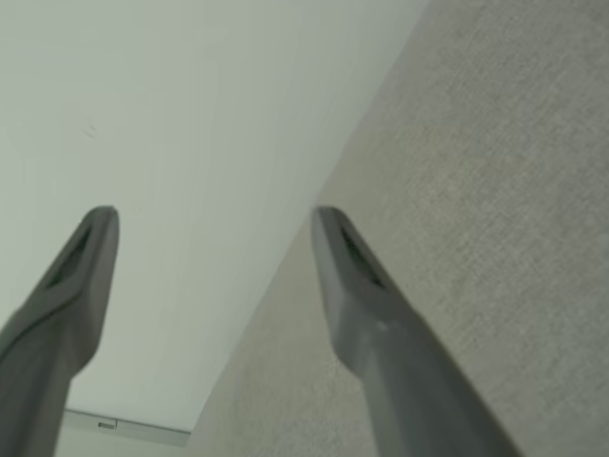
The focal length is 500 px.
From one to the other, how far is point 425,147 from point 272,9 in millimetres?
309

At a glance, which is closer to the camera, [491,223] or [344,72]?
[491,223]

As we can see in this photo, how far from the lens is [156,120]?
1.967ft

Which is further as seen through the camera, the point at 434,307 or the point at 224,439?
the point at 224,439

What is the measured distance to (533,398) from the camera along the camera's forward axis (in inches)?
8.02

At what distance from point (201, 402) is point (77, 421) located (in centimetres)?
25.9

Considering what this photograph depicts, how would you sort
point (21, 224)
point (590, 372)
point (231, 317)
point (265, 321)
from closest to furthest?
point (590, 372), point (265, 321), point (21, 224), point (231, 317)

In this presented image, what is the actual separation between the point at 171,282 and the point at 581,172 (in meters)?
0.66

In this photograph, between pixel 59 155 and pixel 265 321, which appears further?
pixel 59 155

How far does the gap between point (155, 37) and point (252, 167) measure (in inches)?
8.18

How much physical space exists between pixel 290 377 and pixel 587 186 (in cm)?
26.9

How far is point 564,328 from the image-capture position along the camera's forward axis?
0.20m

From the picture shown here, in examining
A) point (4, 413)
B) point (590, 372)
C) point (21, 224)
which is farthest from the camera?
point (21, 224)

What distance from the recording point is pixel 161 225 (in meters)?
0.70

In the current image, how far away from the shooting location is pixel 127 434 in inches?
39.47

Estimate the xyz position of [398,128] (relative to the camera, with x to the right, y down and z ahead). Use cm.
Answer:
(6.4, -7.0, 35.7)

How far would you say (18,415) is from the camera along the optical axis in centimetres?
6.3

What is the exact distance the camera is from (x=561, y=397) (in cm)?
19.5

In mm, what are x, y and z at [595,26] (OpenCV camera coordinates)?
(119, -84, 220)

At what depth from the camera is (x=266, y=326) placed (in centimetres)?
50.0

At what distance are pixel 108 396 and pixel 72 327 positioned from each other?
1.00 m

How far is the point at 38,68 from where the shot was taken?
0.54m

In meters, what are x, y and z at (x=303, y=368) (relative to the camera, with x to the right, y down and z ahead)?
(-0.002, 0.104, 0.387)
